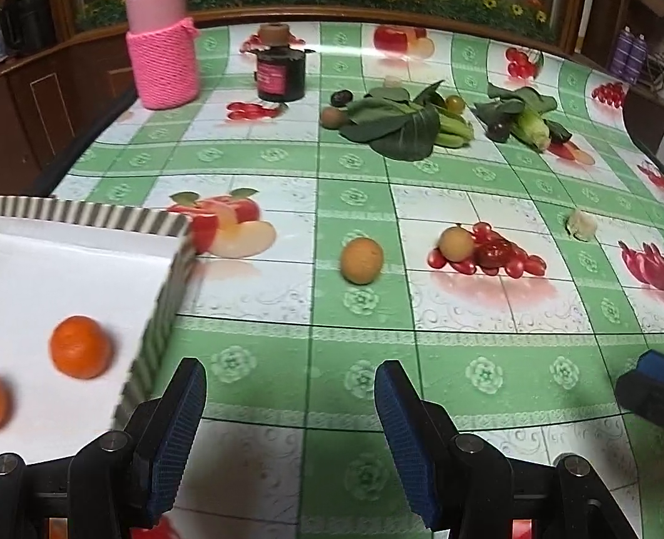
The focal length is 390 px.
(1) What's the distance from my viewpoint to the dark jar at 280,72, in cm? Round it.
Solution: 39
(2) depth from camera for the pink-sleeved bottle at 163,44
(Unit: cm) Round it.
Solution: 34
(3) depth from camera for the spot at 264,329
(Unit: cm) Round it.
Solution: 21
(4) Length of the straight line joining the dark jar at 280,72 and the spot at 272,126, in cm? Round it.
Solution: 8
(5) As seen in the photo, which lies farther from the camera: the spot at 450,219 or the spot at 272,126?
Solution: spot at 272,126
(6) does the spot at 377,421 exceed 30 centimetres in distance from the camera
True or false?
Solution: False
